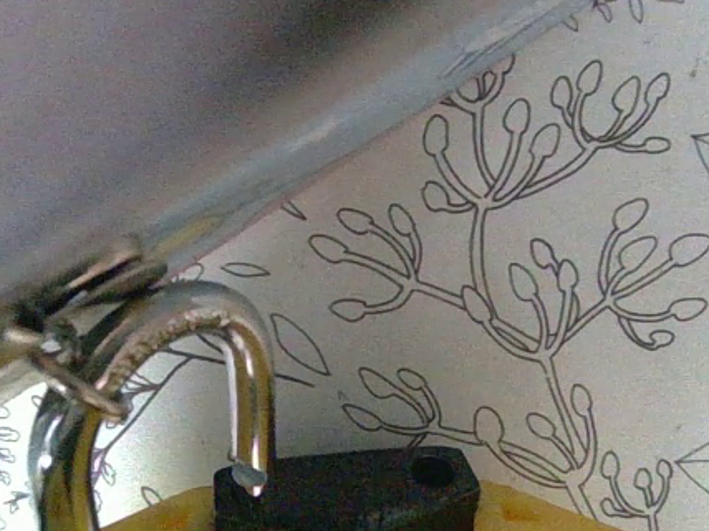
How far does the camera sit from the pale tin at [128, 45]? Reply in plain English.
Answer: The range from the camera to the pale tin at [128, 45] is 0.065 m.
distance from camera to the matte dark padlock at [330, 521]? Reply in plain English.
Answer: The matte dark padlock at [330, 521] is at a depth of 0.076 m.
dist the surface at [320, 505] to the surface at [625, 464]? Reply in plain English.
Answer: The direct distance between the surface at [320, 505] and the surface at [625, 464] works out to 0.046 m.
Now find how far the matte dark padlock at [330, 521] is from the surface at [401, 171]. Reply in plain English.
Answer: The distance from the surface at [401, 171] to the matte dark padlock at [330, 521] is 0.047 m.
Camera distance of the surface at [396, 525]? Reply in plain English.
Answer: The distance from the camera to the surface at [396, 525] is 0.077 m.
Please report the distance between the lens and the surface at [320, 505]. Reply in plain English.
Answer: The depth at the surface at [320, 505] is 0.079 m.
In this picture, how far from the camera is the surface at [625, 464]? Reply in plain English.
Answer: From where the picture was taken, the surface at [625, 464] is about 0.094 m away.
